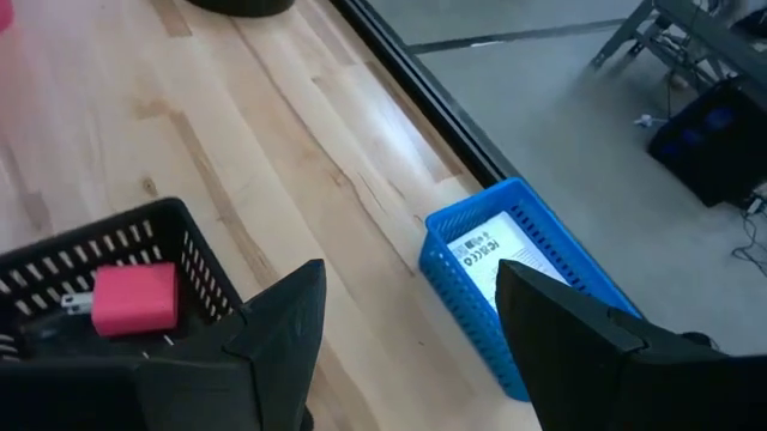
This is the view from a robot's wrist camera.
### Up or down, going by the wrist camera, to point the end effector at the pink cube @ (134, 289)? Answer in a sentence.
It has to go down to point at the pink cube @ (134, 289).

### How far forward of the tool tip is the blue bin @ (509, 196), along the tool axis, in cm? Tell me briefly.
23.2 cm more.

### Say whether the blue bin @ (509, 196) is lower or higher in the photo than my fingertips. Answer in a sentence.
In the photo, the blue bin @ (509, 196) appears higher than the fingertips.

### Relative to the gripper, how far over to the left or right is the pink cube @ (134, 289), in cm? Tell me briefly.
Looks like 15.1 cm to the left.

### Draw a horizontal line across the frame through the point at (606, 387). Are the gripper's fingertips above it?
Yes.

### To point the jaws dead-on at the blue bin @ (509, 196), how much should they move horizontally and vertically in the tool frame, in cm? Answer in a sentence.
It's 10.2 cm to the right and 5.2 cm down in the gripper's frame.

